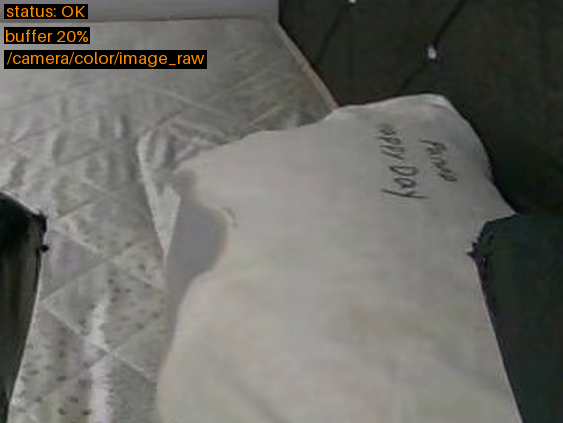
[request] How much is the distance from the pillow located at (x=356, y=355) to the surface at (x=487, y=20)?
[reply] about 0.406 metres
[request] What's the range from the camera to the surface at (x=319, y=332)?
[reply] about 0.410 metres
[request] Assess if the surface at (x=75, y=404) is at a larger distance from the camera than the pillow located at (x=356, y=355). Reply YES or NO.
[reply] YES
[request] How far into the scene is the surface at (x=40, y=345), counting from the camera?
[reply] about 0.581 metres
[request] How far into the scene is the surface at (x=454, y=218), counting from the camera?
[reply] about 0.506 metres
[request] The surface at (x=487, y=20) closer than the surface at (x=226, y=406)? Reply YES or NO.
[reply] NO
